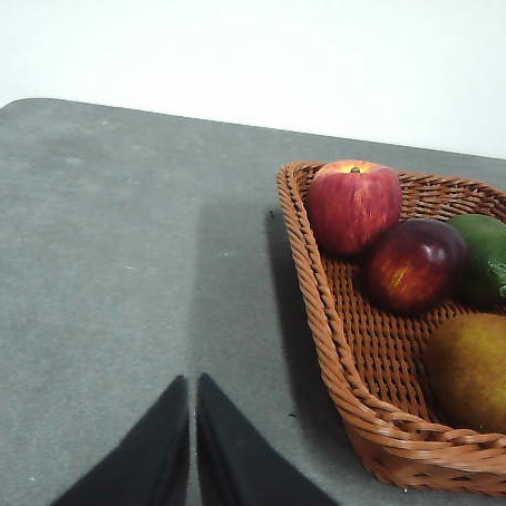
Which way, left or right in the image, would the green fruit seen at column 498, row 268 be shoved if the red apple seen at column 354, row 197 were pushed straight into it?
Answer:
right
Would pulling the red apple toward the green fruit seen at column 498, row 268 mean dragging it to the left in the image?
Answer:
no
